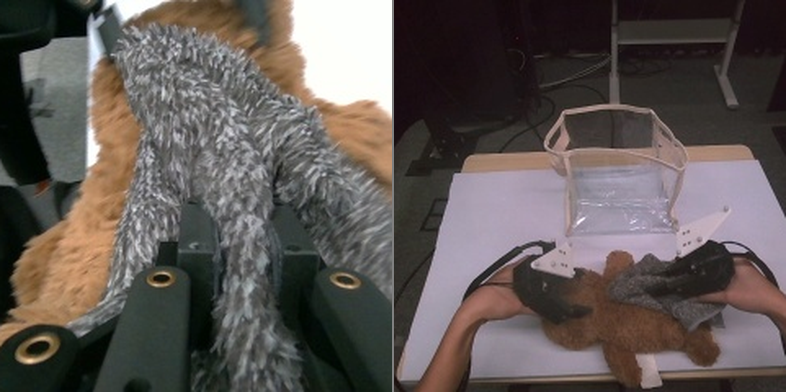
the grey cloth at pixel [219, 105] vs the spot at [38, 80] farther: the spot at [38, 80]
the spot at [105, 149] depth value: 0.183m
camera-to-spot at [59, 63] distance: 1.487m
